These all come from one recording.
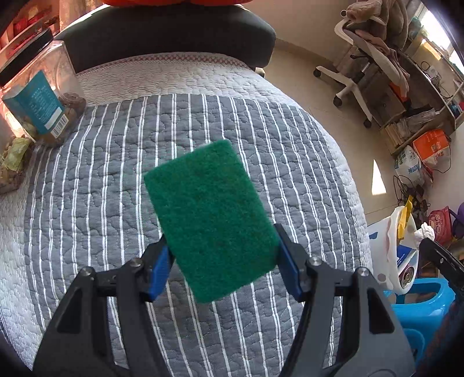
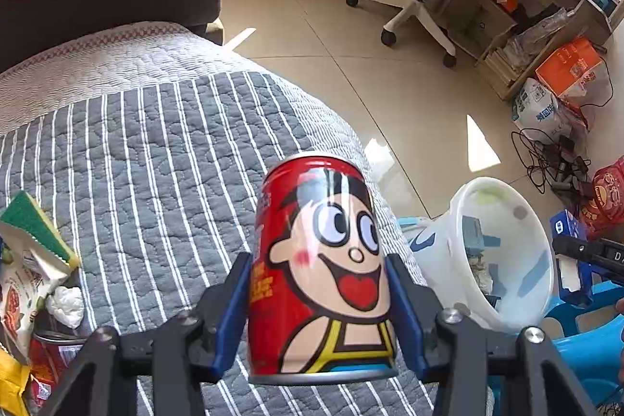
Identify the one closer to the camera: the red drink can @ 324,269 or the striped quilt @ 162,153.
red drink can
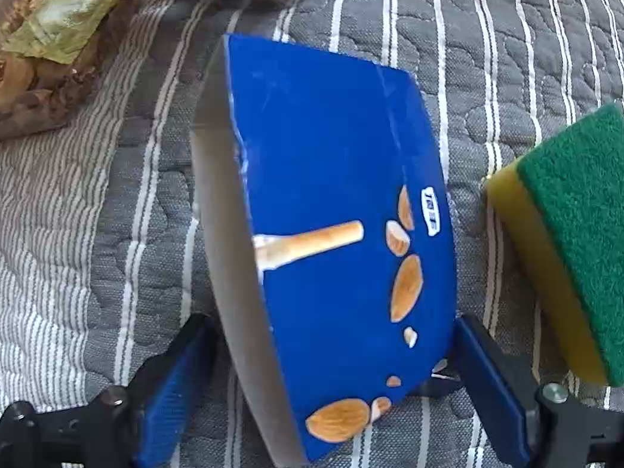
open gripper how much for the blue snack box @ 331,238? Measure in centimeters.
7.3
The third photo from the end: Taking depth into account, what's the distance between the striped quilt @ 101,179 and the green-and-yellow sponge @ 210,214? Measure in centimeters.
15.5
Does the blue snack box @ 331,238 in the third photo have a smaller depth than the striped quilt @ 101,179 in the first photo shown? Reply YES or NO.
YES
